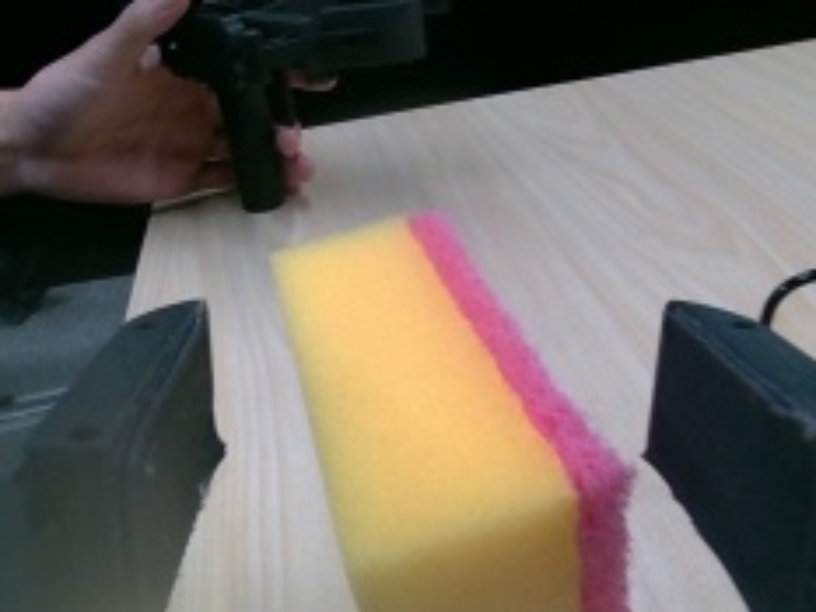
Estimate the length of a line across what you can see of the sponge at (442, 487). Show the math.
Physical size ≈ 3.1 cm
Edges: (335, 513), (608, 448)
Size in the image = √((608 − 335)² + (513 − 448)²) = 281 px
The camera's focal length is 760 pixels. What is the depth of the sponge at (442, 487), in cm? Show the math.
Distance = focal length × physical size / size in the image = 760 × 3.1 / 281 = 8.4 cm
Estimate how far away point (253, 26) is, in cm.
31.5
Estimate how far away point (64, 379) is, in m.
1.421
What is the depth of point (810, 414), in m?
0.073
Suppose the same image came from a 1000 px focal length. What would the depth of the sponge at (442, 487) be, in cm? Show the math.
Distance = focal length × physical size / size in the image = 1000 × 3.1 / 281 = 11.0 cm
